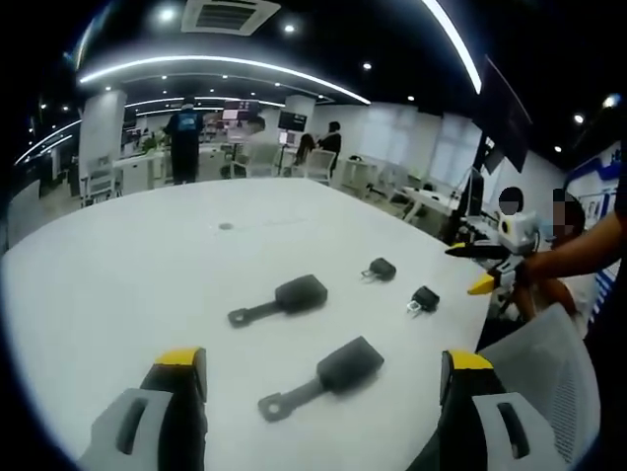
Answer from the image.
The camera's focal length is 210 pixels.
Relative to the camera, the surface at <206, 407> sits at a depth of 5.6 inches.
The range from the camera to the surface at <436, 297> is 13.9 inches.
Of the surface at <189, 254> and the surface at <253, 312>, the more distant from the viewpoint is the surface at <189, 254>.
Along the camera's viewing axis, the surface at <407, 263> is 20.5 inches out.
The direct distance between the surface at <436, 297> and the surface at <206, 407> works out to 16.6 inches.
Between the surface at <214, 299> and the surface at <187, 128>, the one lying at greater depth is the surface at <187, 128>.
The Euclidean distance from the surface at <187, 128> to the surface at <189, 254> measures 93.6 inches.
